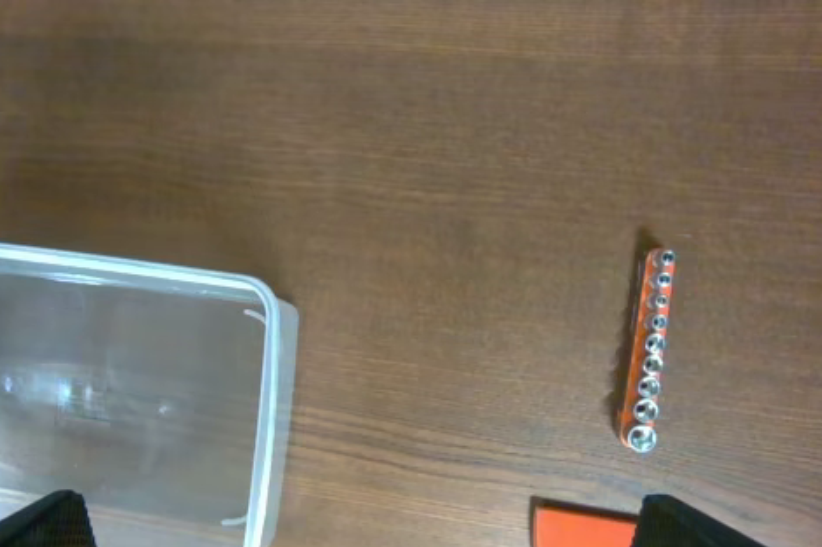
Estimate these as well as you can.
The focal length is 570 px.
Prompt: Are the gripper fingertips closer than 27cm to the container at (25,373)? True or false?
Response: false

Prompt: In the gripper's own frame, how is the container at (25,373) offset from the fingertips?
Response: 23.9cm left, 13.6cm down, 27.6cm forward

